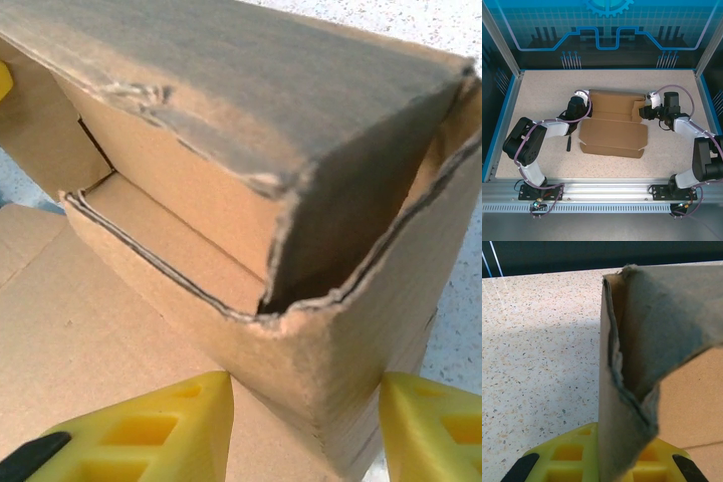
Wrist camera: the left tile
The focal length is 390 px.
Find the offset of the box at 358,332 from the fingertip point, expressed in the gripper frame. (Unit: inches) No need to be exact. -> right by 0; up by 1; back by 1
